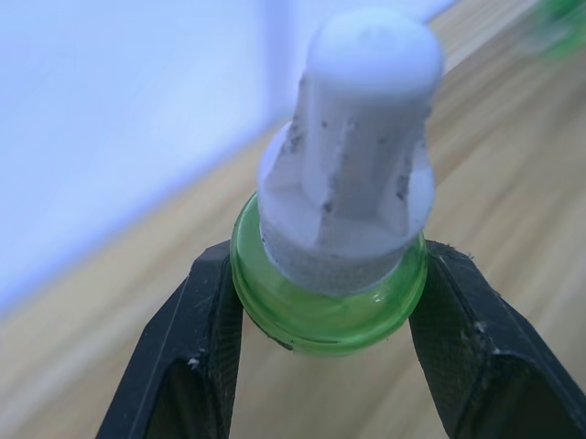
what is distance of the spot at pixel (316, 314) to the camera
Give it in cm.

7 cm.

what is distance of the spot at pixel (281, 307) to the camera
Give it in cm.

7 cm.

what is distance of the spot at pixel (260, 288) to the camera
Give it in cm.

7 cm.

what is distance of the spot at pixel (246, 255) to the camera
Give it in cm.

7 cm.

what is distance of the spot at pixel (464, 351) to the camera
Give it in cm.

6 cm.

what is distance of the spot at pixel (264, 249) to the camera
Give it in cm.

7 cm.

